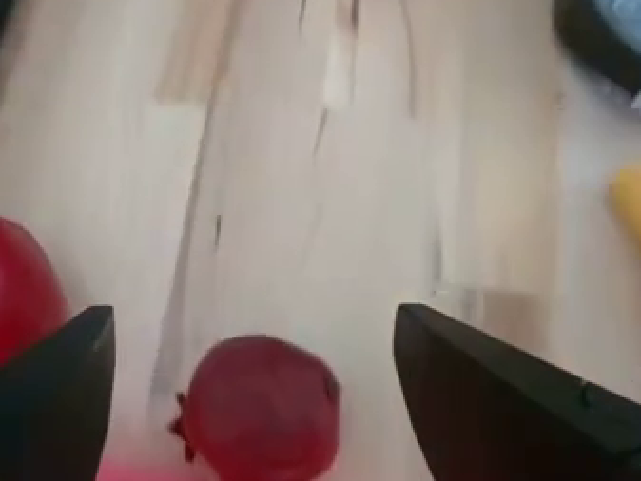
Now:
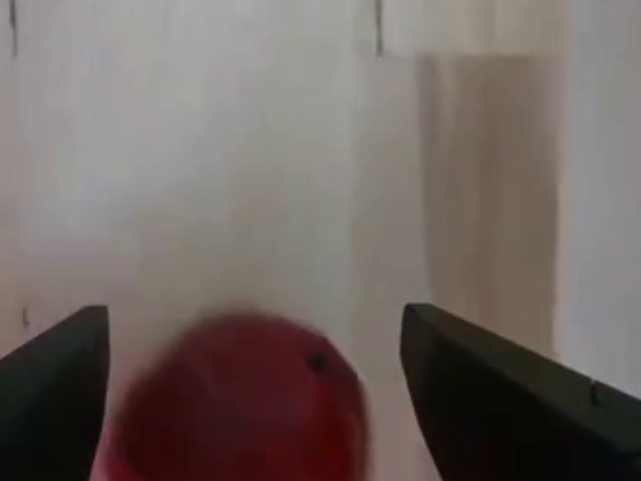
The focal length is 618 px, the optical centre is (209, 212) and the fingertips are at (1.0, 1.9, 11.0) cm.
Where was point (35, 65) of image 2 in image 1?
[226, 258]
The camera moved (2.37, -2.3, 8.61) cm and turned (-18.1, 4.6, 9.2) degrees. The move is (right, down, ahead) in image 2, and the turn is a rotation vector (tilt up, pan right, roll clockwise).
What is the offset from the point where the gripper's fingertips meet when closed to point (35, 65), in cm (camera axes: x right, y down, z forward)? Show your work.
Same point in image 1: (226, 258)
Lens distortion: small
Without the rotation = (226, 258) rotated by (18.1, -4.6, -9.2) degrees = (167, 61)
Shift in x = 167 - 35 = 132 px
Pixels from centre = 167 - 209 = -42 px
Depth = (focal length * move right - pixels from centre * move ahead) / shift = (618 * 2.37 - (-42) * 8.61) / 132 = (1464.66 - (-361.62)) / 132 = 1826.28 / 132 = 13.8 cm
Right of the camera = (x - centre x) * depth / focal length = (35 - 209) * 13.8 / 618 = -3.9 cm
Down from the camera = (y - centre y) * depth / focal length = (65 - 212) * 13.8 / 618 = -3.3 cm
From the fingertips = (right, down, depth) - fingertips = (-3.9, -3.3, 13.8) - (1.0, 1.9, 11.0) = (-4.9, -5.2, 2.8) cm
Is that point where the fingertips would close? no
